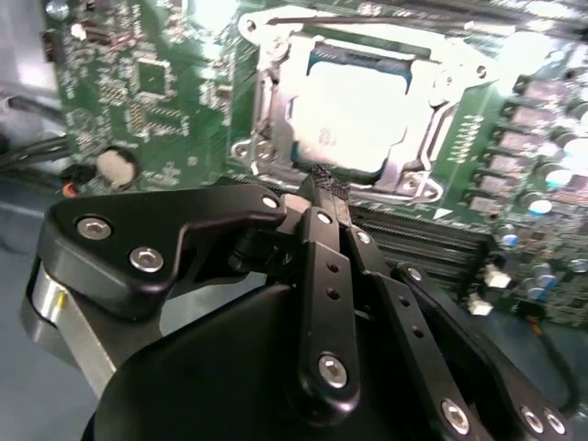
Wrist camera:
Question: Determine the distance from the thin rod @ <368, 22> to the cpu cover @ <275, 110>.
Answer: approx 5.1 centimeters

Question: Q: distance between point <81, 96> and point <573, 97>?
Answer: Around 21.9 centimeters, point to point.

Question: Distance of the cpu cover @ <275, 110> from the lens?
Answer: Its depth is about 16.0 centimeters.

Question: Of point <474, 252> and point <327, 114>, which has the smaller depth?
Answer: Point <327, 114> is closest.

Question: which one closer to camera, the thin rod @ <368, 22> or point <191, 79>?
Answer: The thin rod @ <368, 22> is closer to the camera.

